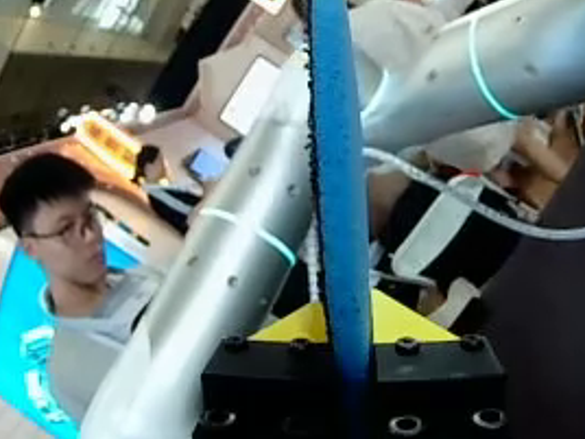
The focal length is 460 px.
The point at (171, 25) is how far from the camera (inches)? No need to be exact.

I'd estimate 271 in.

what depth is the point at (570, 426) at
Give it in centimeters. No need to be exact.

It's 52 cm away.

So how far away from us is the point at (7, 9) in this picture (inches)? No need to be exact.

Estimated at 169 in.

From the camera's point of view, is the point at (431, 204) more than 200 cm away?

No.

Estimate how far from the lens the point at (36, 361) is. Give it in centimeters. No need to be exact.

It's 147 cm away.

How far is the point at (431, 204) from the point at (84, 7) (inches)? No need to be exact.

About 230 in.

